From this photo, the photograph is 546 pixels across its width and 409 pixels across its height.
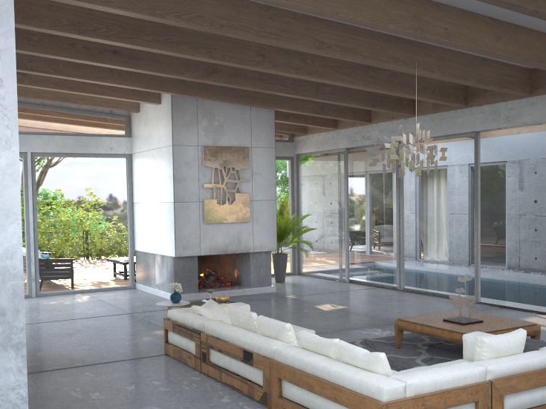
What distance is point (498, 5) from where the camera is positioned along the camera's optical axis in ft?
19.6

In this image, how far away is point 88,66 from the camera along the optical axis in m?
9.85

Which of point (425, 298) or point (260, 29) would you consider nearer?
point (260, 29)

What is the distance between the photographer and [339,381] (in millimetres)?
4570

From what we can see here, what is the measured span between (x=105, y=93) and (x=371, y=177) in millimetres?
5241

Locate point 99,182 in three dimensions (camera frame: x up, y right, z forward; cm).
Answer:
(43, -336, 1270)

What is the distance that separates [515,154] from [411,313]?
22.4ft

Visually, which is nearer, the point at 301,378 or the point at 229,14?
the point at 301,378

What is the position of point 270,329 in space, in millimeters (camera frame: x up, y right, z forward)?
(-1087, -20, 5702)

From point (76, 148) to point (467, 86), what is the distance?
23.2 feet

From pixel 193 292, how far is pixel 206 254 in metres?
0.71

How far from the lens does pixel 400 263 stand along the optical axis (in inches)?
481

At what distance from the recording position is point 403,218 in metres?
12.2

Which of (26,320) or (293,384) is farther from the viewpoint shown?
(26,320)

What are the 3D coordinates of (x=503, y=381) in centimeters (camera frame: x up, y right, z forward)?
(-126, 164, 471)

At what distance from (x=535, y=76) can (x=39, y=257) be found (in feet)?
29.2

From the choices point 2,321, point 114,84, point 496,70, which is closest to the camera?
point 2,321

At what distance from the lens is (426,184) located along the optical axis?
11629mm

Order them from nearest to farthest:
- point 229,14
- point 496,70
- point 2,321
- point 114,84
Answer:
point 2,321, point 229,14, point 496,70, point 114,84

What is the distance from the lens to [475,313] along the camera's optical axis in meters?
7.73

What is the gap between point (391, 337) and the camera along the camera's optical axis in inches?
317

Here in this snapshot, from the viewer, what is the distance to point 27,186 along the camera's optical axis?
11964 mm

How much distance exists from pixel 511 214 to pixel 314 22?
363 inches
